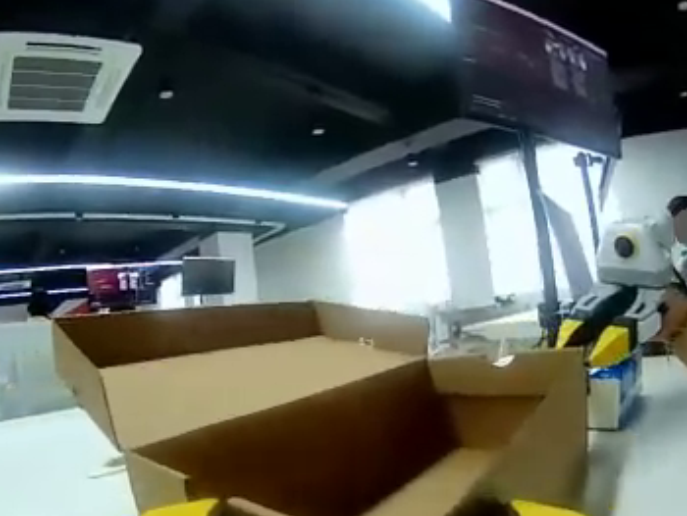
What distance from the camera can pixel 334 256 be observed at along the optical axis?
5775 millimetres

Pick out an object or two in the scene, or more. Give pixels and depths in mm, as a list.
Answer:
- brown cardboard shoe box (346, 499): 236 mm

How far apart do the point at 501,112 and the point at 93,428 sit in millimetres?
1011

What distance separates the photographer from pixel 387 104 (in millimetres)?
3679

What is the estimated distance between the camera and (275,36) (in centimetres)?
248.8

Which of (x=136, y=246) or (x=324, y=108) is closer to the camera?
(x=324, y=108)

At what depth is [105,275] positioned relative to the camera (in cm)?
303.6

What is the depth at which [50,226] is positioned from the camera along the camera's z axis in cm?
442.2

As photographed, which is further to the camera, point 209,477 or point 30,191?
point 30,191

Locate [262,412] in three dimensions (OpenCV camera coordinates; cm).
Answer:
(-4.5, 8.3, 21.1)

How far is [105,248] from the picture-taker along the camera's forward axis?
18.096 ft

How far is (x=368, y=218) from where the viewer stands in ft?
18.462

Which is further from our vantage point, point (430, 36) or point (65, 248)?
point (65, 248)

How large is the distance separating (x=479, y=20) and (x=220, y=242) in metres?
5.586

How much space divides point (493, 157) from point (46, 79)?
4.563 meters

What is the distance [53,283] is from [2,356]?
213.05 inches

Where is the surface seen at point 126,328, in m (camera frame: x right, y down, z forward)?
(-0.175, 0.051, 0.297)

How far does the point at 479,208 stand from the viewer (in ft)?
15.761
